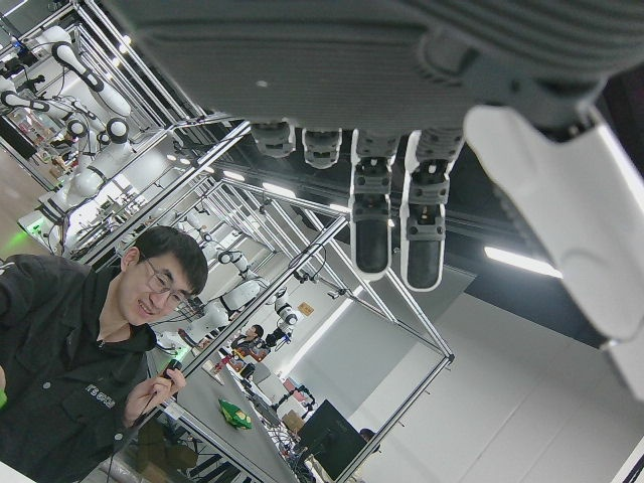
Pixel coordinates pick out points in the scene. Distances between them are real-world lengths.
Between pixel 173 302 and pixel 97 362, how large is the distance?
0.782 feet

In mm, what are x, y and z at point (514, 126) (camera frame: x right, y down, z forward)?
(33, -19, 80)

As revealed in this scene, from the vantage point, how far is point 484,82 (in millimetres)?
80

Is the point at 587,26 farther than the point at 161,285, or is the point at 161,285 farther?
the point at 161,285

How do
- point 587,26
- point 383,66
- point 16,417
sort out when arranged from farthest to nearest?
point 16,417 → point 383,66 → point 587,26

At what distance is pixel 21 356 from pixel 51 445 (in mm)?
220

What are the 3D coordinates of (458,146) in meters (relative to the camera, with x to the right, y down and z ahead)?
(0.054, -0.037, 0.185)

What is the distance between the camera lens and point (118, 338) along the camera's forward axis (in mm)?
1231

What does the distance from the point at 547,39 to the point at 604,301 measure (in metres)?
0.046

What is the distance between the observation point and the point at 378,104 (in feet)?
0.323

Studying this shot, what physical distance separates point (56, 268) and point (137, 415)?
427mm

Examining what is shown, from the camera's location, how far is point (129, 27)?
0.086 m

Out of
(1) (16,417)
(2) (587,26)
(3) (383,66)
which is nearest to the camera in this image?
(2) (587,26)

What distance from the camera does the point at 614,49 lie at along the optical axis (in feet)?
0.222

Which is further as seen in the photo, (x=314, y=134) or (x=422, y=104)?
(x=314, y=134)

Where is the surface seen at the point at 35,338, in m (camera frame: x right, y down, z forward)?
(-0.682, 0.235, 1.101)

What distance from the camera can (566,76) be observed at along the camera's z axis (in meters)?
0.070

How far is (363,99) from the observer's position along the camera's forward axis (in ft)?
0.318

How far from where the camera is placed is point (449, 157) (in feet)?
0.640

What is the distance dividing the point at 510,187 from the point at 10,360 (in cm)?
127.7

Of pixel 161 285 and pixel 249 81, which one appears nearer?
pixel 249 81

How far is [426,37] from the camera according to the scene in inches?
3.11

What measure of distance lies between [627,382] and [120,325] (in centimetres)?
129.3
